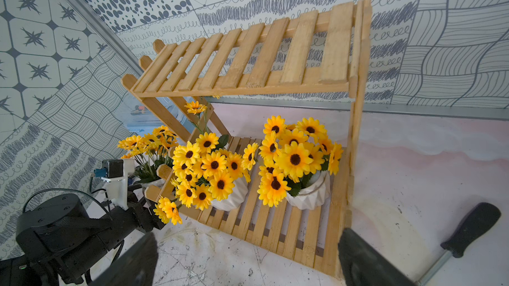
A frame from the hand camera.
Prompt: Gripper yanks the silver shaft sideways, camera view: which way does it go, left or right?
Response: Left.

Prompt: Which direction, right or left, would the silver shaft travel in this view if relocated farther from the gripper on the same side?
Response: Right.

